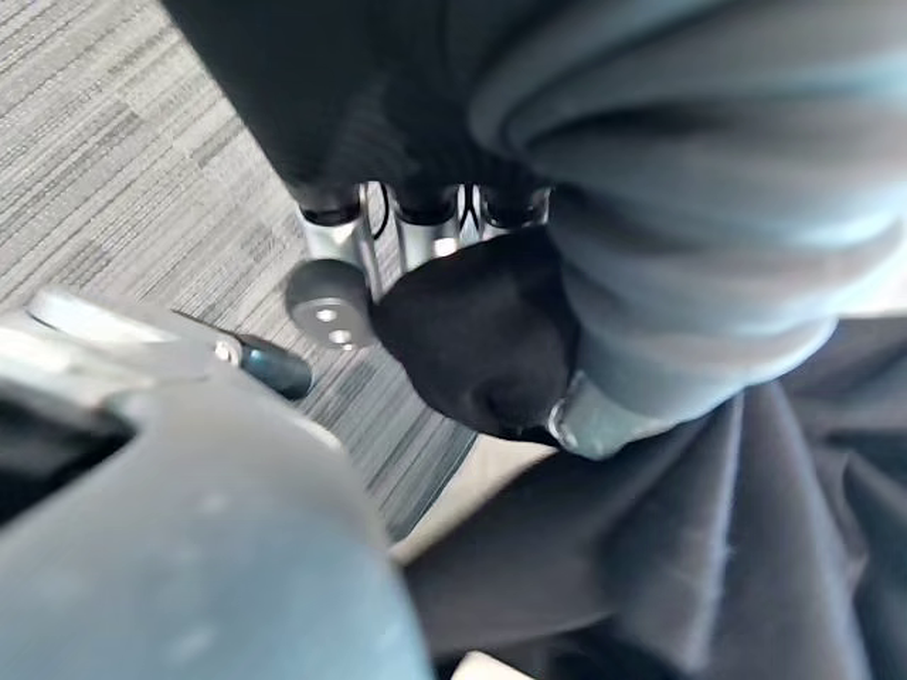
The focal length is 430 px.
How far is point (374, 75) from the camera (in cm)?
6.2
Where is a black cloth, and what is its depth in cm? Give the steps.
Location: (482, 342)
Edge pixels: (455, 253), (508, 440)
Size in the image = sqrt((508 - 455)^2 + (440 - 253)^2) = 194 px
Physical size ≈ 5.1 cm
Depth = focal length * physical size / size in the image = 430 * 5.1 / 194 = 11.3 cm
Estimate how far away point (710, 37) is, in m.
0.043
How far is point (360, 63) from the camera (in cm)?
6.0
